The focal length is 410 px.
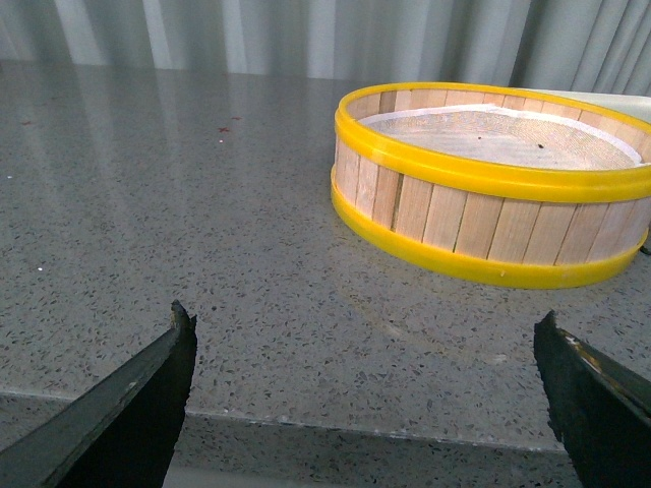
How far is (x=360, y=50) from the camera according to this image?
728 millimetres

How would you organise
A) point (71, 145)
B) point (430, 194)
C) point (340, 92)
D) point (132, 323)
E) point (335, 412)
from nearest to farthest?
point (335, 412), point (132, 323), point (430, 194), point (71, 145), point (340, 92)

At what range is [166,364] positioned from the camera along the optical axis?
8.2 cm

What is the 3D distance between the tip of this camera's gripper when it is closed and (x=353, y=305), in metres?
0.105

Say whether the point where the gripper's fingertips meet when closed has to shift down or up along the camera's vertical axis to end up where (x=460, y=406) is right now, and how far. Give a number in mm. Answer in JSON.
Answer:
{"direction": "down", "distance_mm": 40}

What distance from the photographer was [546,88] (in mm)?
712

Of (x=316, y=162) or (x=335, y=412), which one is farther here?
(x=316, y=162)

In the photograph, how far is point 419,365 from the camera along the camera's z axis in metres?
0.176

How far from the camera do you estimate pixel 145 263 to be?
230mm

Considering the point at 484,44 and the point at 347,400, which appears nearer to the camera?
the point at 347,400

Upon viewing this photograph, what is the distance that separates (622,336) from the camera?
0.196 m

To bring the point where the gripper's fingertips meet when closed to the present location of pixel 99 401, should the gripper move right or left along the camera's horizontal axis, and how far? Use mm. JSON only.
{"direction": "left", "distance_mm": 48}

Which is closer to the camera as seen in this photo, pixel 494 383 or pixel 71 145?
pixel 494 383

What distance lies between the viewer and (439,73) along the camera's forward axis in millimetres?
734

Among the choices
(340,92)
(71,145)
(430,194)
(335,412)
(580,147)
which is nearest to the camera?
(335,412)

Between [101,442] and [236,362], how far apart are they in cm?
11.1

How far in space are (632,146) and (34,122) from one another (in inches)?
22.61

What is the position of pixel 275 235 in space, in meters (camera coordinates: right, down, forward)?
(-0.032, -0.009, 0.262)

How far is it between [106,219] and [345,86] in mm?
527

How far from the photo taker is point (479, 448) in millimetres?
147

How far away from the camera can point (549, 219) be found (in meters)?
0.202

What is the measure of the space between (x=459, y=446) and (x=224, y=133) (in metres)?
0.387

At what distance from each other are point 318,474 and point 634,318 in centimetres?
17.6

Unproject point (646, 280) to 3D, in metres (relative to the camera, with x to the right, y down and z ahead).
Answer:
(0.188, 0.018, 0.236)

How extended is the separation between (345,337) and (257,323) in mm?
42

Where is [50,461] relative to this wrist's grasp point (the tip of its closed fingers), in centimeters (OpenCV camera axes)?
(-4.9, 0.9, -4.3)

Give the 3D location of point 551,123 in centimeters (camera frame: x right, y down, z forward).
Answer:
(19.8, -11.1, 35.2)
